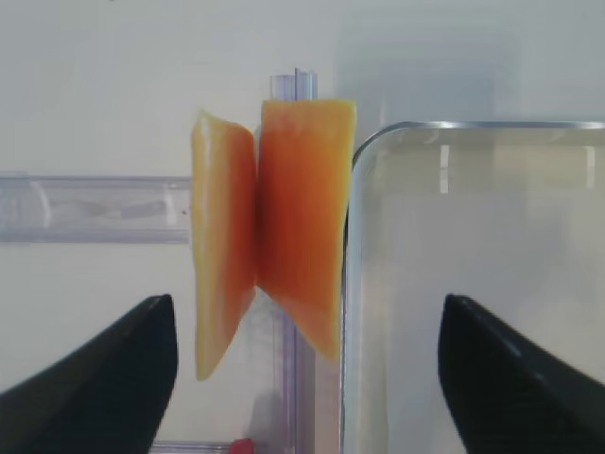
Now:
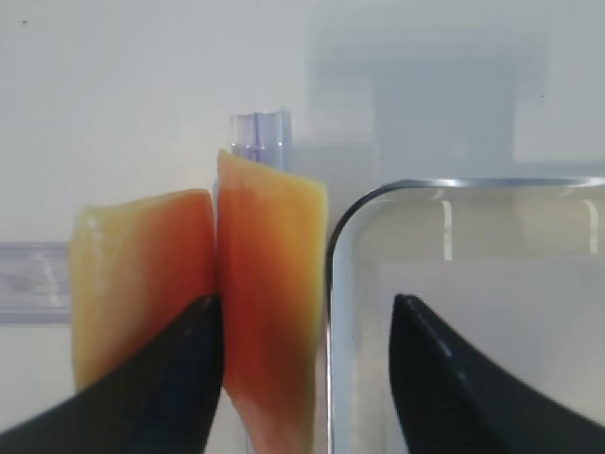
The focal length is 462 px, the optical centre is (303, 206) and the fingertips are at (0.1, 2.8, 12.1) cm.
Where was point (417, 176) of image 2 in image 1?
[415, 120]
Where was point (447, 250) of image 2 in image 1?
[443, 184]
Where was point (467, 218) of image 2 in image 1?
[459, 158]
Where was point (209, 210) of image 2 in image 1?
[253, 148]
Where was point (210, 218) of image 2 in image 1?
[253, 155]
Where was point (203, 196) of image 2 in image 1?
[251, 134]
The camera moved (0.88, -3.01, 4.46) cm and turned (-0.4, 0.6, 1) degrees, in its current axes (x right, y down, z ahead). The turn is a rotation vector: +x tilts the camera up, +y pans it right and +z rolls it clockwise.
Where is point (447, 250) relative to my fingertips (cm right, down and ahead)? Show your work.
Match in image 1: (443, 184)
Lens distortion: small
Corrected for the turn = (443, 184) rotated by (0.4, -0.6, -1) degrees = (437, 178)
Disparity in y = 178 - 250 = -72 px
Pixels from centre = 178 - 206 = -28 px
Depth = (focal length * move down - pixels from centre * move ahead) / disparity = (462 * (-3.01) - (-28) * 4.46) / (-72) = (-1390.62 - (-124.88)) / (-72) = -1265.74 / (-72) = 17.6 cm
Right of the camera = (x - centre x) * depth / focal length = (447 - 303) * 17.6 / 462 = 5.5 cm
Down from the camera = (y - centre y) * depth / focal length = (250 - 206) * 17.6 / 462 = 1.7 cm
From the fingertips = (right, down, depth) - fingertips = (5.5, 1.7, 17.6) - (0.1, 2.8, 12.1) = (5.4, -1.1, 5.5) cm
Between the fingers? no
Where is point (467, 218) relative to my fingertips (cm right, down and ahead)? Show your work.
Match in image 1: (459, 158)
Lens distortion: small
Corrected for the turn = (459, 158) rotated by (0.4, -0.6, -1) degrees = (453, 152)
Disparity in y = 152 - 218 = -66 px
Pixels from centre = 152 - 206 = -54 px
Depth = (focal length * move down - pixels from centre * move ahead) / disparity = (462 * (-3.01) - (-54) * 4.46) / (-66) = (-1390.62 - (-240.84)) / (-66) = -1149.78 / (-66) = 17.4 cm
Right of the camera = (x - centre x) * depth / focal length = (467 - 303) * 17.4 / 462 = 6.2 cm
Down from the camera = (y - centre y) * depth / focal length = (218 - 206) * 17.4 / 462 = 0.5 cm
From the fingertips = (right, down, depth) - fingertips = (6.2, 0.5, 17.4) - (0.1, 2.8, 12.1) = (6.1, -2.3, 5.3) cm
Between the fingers? no
